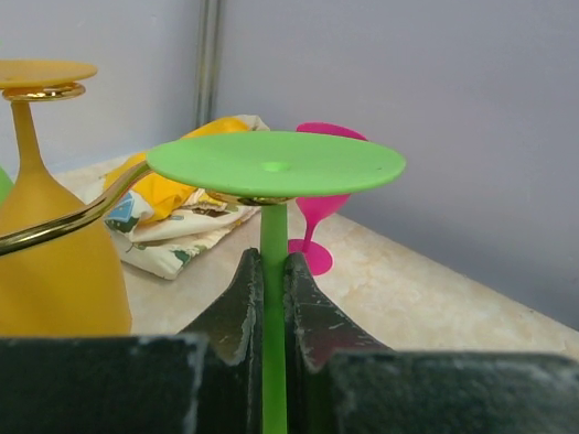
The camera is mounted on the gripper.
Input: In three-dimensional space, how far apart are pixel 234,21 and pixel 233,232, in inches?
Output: 15.6 in
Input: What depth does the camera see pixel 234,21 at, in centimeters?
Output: 73.2 cm
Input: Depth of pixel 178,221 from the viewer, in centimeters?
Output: 49.5 cm
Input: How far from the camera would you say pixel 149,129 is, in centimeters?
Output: 76.1 cm
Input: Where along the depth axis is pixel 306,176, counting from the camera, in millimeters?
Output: 112 mm
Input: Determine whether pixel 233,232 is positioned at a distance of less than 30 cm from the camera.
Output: no
